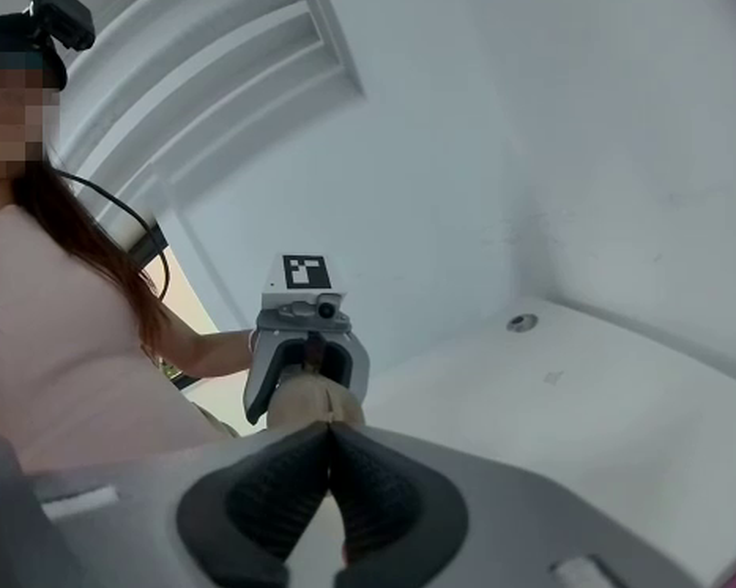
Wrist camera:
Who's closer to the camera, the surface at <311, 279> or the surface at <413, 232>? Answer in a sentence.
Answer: Of the surface at <311, 279> and the surface at <413, 232>, the one in front from the camera's view is the surface at <311, 279>.
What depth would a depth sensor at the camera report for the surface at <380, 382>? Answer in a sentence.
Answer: The image puts the surface at <380, 382> at a depth of 53.7 cm.
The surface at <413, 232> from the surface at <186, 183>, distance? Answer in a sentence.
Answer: The surface at <186, 183> lies at a distance from the surface at <413, 232> of about 101.7 cm.
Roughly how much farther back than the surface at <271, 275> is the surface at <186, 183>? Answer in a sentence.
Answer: The offset in depth of the surface at <186, 183> relative to the surface at <271, 275> is 59.1 cm.
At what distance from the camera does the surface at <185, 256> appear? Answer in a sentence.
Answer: The distance between the lens and the surface at <185, 256> is 89.1 cm.
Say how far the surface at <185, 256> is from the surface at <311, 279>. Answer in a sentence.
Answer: In the real scene, the surface at <185, 256> and the surface at <311, 279> are separated by 100.9 cm, point to point.
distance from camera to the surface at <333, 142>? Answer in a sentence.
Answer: The camera's distance to the surface at <333, 142> comes out to 87.6 cm.
